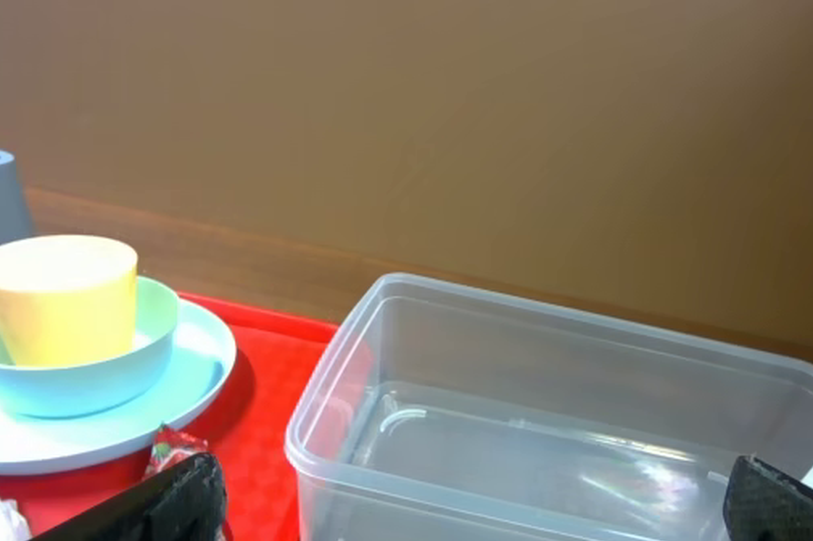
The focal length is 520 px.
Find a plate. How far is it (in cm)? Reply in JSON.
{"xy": [26, 445], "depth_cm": 28.7}
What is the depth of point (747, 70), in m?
0.518
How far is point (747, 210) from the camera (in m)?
0.581
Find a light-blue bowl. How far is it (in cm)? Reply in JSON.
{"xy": [66, 392], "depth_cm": 30.2}
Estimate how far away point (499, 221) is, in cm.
60.2
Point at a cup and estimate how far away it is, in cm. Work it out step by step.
Position in the image: (55, 280)
Opposite edges: (53, 235), (53, 366)
Apparent size = 366 - 235 = 131 px
Physical size ≈ 8.0 cm
Depth = focal length * physical size / apparent size = 520 * 8.0 / 131 = 31.8 cm
